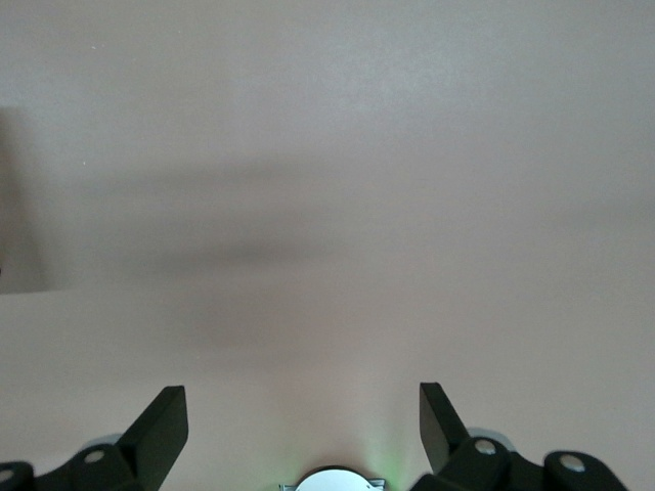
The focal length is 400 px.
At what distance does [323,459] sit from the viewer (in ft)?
2.256

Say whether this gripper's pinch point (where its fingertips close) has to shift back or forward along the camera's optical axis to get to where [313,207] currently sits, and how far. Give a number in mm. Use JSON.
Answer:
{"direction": "forward", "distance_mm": 381}

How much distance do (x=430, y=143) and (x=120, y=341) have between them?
0.539m

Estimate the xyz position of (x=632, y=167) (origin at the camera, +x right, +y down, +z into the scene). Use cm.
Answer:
(41.5, -11.0, 53.7)

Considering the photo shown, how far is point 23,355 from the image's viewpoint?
1.984ft

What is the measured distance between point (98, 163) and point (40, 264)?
0.178 m

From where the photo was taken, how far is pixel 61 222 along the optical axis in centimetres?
54.2

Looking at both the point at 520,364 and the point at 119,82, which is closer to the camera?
the point at 119,82

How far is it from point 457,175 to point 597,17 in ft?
0.803

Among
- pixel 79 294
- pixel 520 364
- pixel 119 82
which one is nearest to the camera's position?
pixel 119 82

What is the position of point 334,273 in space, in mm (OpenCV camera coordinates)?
(6, 39, 577)

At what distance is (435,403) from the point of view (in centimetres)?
13.0

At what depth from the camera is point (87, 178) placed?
20.64 inches

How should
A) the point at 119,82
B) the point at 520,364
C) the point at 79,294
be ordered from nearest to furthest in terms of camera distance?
1. the point at 119,82
2. the point at 79,294
3. the point at 520,364

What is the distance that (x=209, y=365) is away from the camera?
0.620m

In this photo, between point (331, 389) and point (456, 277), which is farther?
point (331, 389)

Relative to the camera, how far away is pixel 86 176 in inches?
20.60

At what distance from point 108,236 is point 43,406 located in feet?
1.067

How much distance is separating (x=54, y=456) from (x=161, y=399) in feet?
2.428

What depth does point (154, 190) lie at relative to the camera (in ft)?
1.746

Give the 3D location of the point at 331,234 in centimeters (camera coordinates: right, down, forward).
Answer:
(0.1, -1.7, 55.8)

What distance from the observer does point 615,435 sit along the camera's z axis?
2.245ft

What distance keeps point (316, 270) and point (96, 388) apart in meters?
0.406

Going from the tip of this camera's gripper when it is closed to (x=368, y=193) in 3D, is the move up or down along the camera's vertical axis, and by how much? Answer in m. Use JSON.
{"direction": "up", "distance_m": 0.132}

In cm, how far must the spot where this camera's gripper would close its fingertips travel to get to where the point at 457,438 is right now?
7.0

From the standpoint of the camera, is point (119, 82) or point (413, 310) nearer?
point (119, 82)

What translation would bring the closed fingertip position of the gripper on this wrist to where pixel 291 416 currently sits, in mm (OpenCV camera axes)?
(-54, 223, 492)
